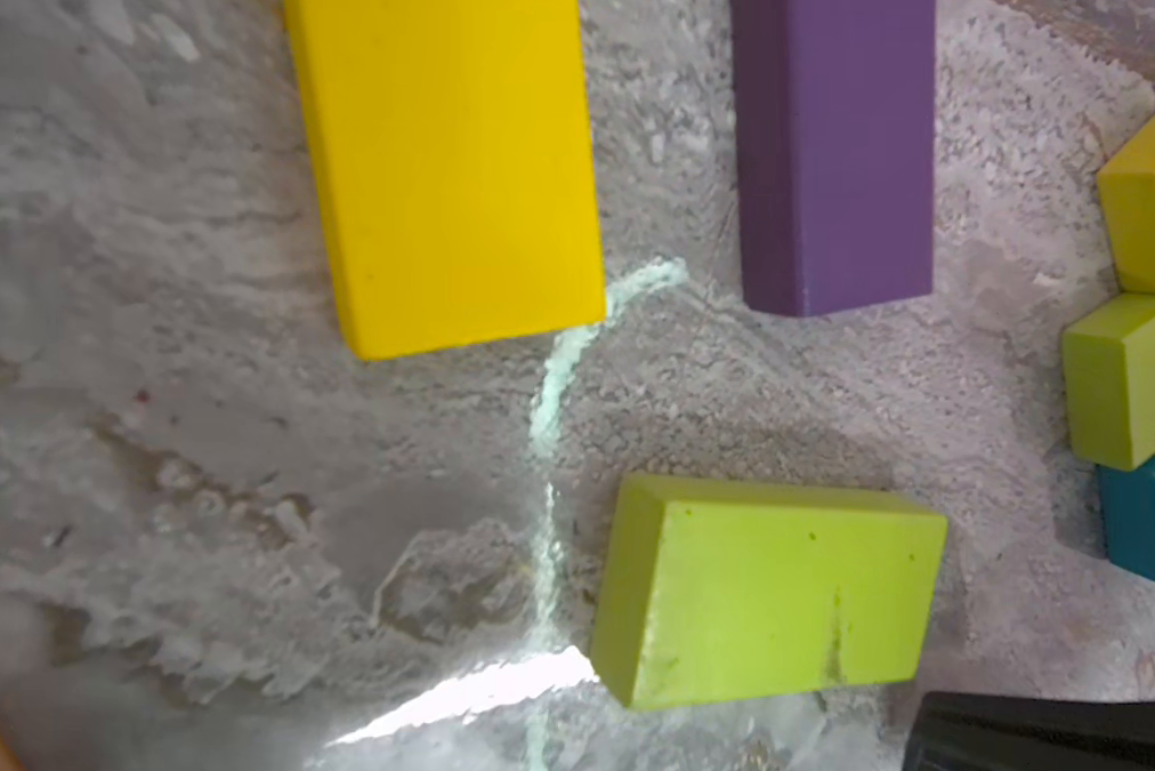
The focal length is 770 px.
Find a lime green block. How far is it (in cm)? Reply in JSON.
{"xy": [767, 586], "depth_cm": 11.8}
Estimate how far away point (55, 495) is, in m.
0.084
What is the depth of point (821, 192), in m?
0.111
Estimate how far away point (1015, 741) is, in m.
0.141
